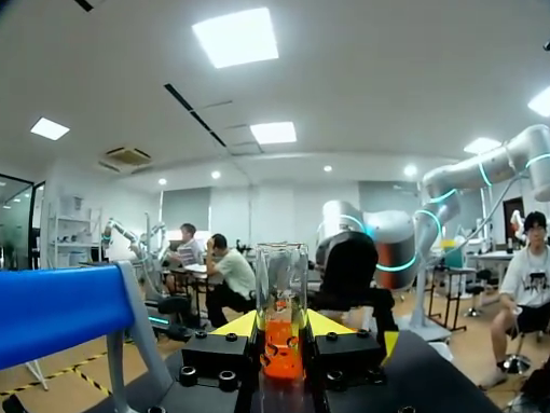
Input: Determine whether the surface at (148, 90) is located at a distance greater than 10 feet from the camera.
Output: Nope
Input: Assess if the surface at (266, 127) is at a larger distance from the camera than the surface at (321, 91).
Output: Yep
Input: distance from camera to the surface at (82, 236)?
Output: Roughly 10.7 feet from the viewpoint.
